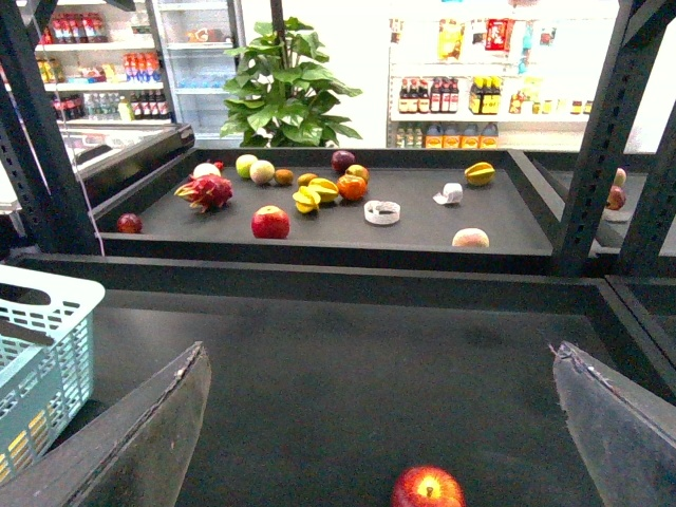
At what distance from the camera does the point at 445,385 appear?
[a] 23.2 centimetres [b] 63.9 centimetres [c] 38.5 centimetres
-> b
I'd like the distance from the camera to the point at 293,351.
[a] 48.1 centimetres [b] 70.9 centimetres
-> b
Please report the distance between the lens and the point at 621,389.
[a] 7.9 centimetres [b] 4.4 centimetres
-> a
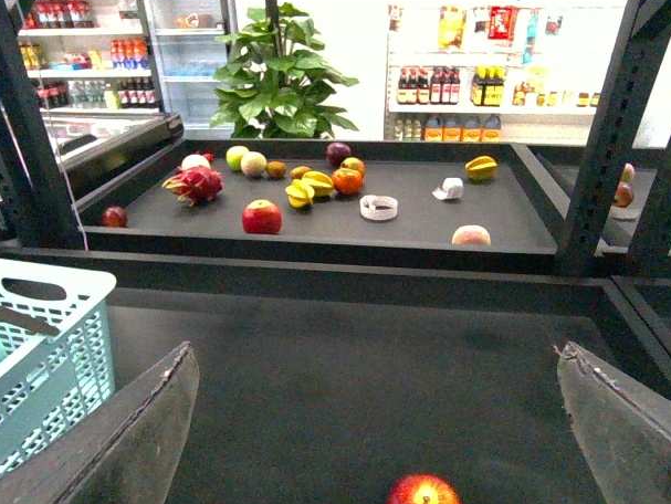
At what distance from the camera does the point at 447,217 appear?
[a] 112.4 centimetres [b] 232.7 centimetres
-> a
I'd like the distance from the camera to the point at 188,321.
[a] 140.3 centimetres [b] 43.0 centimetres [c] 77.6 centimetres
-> c
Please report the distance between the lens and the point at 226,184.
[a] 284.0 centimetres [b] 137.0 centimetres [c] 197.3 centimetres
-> b
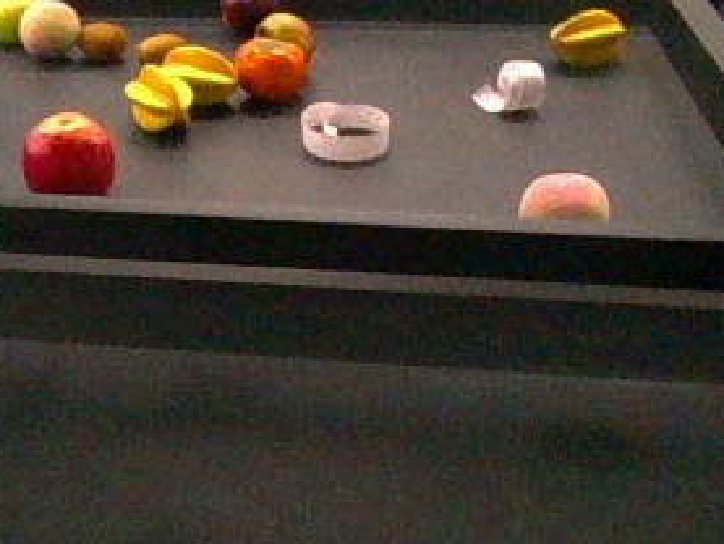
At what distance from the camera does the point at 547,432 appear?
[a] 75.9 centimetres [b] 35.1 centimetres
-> a
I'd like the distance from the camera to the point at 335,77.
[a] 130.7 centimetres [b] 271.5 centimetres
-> a
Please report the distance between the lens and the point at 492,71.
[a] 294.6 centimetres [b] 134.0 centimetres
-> b
